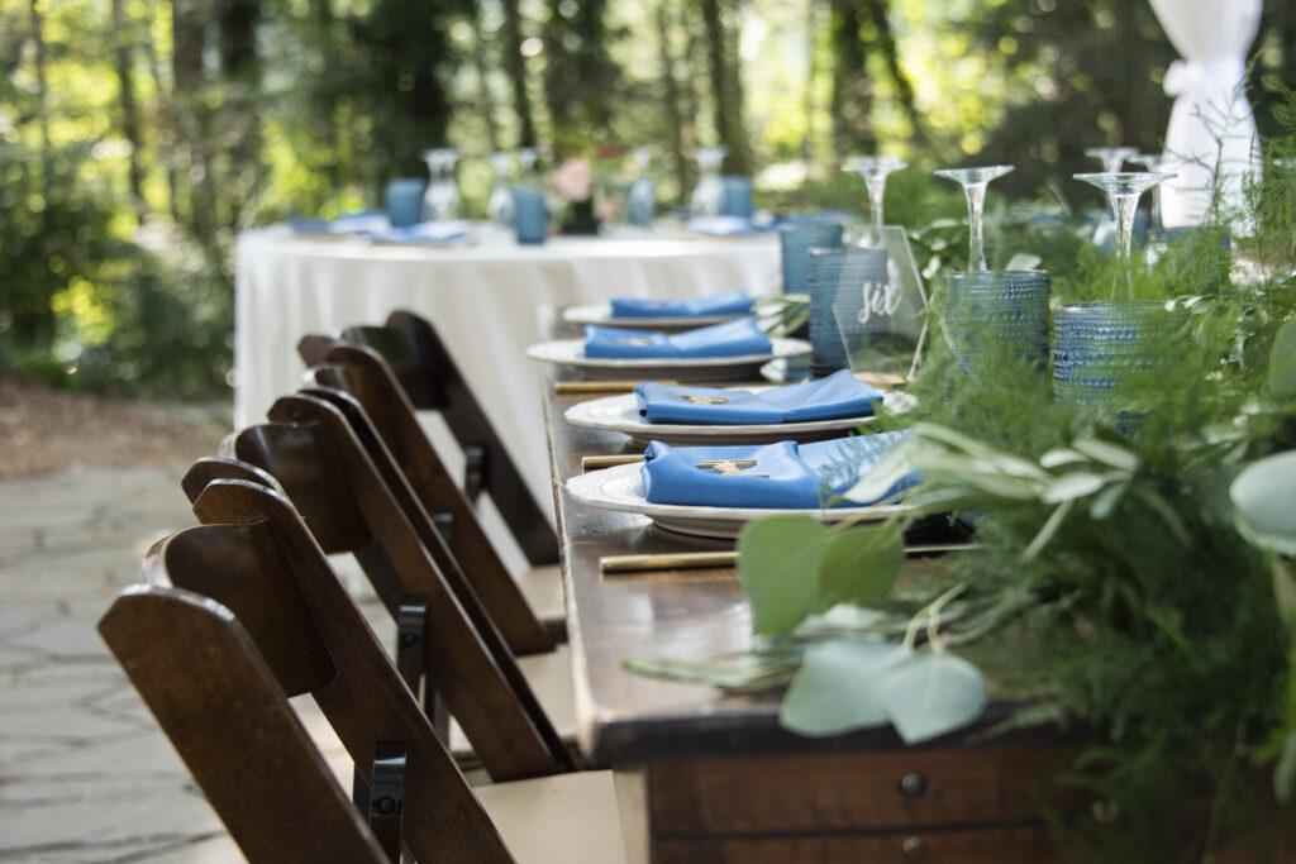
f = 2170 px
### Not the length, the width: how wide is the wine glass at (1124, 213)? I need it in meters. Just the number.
0.09

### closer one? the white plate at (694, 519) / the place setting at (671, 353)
white plate

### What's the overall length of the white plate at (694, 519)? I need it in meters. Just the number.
0.28

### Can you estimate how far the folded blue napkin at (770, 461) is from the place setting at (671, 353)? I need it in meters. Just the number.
0.74

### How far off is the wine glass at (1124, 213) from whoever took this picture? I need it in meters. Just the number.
1.91

